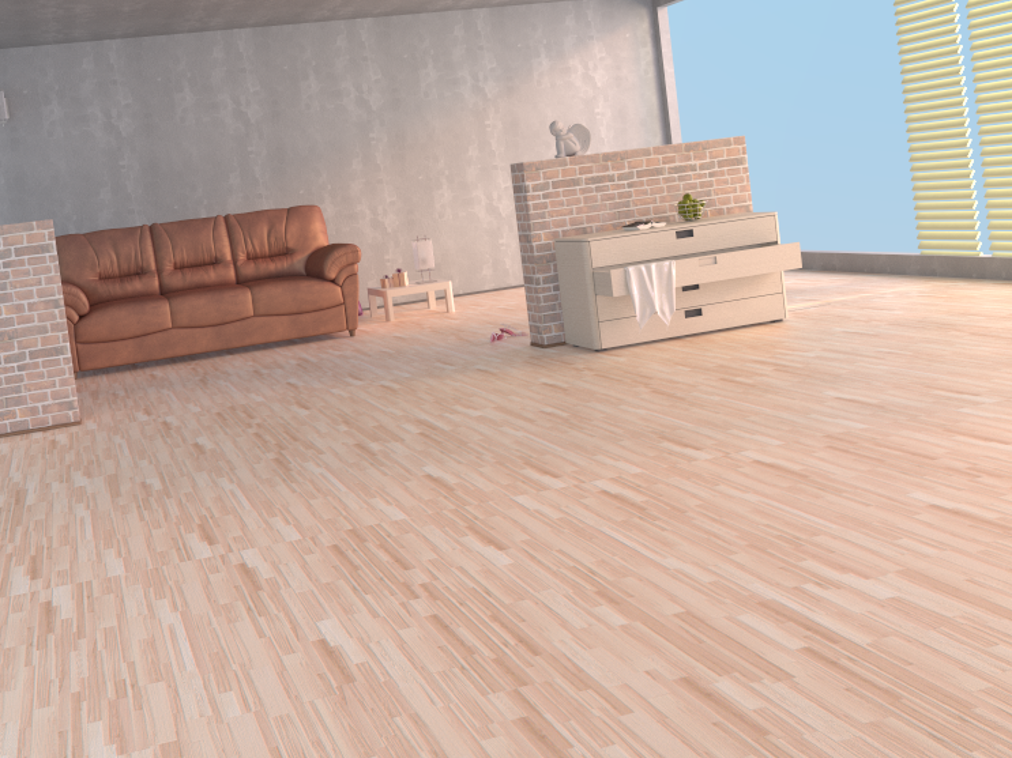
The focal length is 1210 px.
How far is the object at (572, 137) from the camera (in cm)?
694.0
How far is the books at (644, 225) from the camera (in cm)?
666.2
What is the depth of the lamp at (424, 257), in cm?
951.0
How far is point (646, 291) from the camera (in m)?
6.224
